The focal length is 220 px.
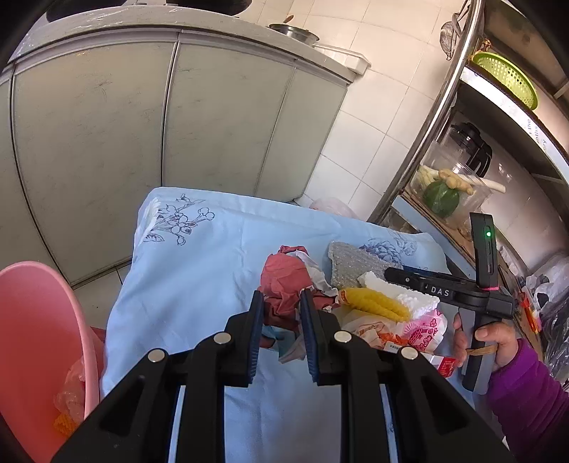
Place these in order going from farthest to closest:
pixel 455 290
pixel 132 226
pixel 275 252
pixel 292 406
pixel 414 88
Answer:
pixel 414 88
pixel 132 226
pixel 275 252
pixel 455 290
pixel 292 406

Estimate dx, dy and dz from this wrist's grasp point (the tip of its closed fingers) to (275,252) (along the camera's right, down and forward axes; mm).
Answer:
(-9, -22, 122)

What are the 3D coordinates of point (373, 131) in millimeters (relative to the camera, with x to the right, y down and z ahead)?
(397, -480, 811)

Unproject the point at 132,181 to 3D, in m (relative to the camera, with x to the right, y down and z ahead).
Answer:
(-0.394, -0.156, 0.458)

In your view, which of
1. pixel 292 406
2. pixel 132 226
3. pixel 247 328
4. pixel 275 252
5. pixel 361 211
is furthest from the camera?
pixel 361 211

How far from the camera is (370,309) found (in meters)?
0.183

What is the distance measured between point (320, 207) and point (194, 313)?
2.757 feet

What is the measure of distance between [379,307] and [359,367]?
130mm

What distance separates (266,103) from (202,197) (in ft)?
1.687

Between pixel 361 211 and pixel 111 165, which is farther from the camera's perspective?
pixel 361 211

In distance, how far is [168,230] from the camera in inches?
7.99

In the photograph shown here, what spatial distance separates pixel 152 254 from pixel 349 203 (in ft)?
3.246

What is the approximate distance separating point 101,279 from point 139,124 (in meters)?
0.512

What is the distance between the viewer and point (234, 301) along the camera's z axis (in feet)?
0.636

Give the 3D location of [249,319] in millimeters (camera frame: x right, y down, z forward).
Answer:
(-15, 35, 94)

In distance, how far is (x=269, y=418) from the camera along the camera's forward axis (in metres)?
0.127

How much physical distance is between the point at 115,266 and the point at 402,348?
79.5cm

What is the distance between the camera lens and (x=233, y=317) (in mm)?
97

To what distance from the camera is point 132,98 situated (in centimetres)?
31.4

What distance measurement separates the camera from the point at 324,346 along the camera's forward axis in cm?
7.6

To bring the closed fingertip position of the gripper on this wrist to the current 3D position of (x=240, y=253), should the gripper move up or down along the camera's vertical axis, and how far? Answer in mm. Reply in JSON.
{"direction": "up", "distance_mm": 22}

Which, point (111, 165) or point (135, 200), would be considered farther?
point (135, 200)

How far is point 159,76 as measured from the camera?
12.68 inches

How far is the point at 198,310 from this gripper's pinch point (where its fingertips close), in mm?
89

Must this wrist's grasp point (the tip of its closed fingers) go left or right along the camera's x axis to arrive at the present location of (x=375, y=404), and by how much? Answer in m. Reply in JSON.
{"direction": "right", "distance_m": 0.027}

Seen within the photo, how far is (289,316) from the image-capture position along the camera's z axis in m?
0.122
